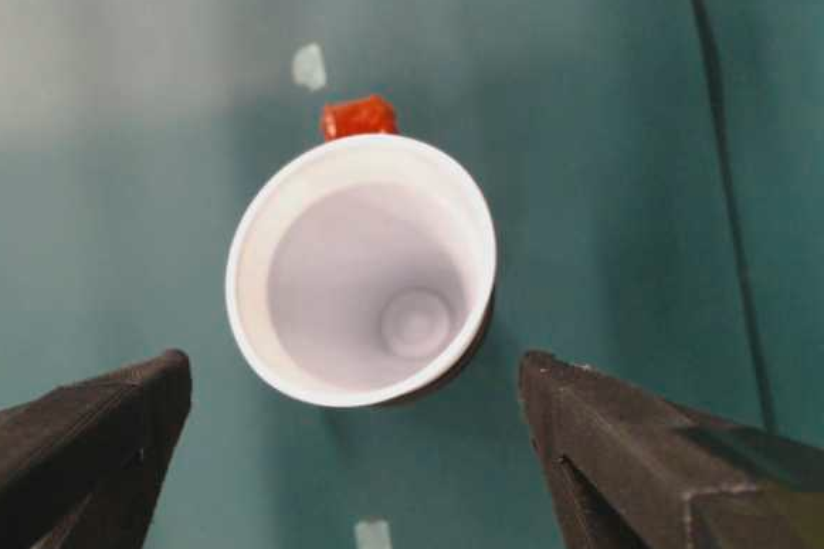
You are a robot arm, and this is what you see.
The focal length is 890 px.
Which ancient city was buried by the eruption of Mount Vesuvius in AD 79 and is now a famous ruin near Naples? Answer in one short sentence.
The city was Pompeii.
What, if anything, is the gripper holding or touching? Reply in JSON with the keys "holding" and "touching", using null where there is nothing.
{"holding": null, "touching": null}
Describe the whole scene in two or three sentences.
An empty white cup is seen from above on a blue-green surface, with a small shiny red-orange object just behind it. Two dark gripper fingers reach in from the lower left and lower right, open on either side of the cup. A thin dark line runs down the right side, and small pale patches mark the surface.
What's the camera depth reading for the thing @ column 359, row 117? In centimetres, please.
26.8
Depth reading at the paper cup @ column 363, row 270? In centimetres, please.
29.9
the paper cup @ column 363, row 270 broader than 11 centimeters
no
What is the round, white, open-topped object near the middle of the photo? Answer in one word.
Cup
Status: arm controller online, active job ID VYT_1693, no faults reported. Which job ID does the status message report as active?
Job ID VYT_1693
